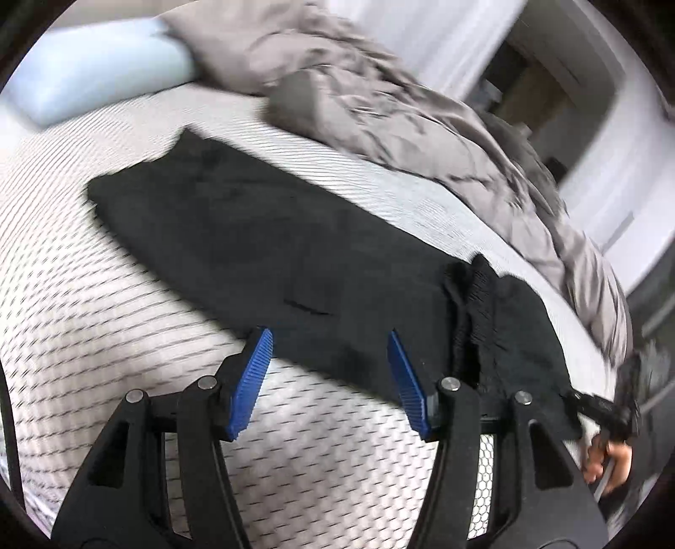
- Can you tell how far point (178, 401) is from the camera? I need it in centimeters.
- 6.2 cm
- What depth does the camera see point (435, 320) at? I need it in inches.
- 10.5 in
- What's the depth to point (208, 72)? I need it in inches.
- 17.6 in
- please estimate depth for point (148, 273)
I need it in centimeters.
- 14.4 cm
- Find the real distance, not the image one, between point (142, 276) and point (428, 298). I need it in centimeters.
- 27.9 cm
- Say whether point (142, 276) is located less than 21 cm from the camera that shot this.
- Yes
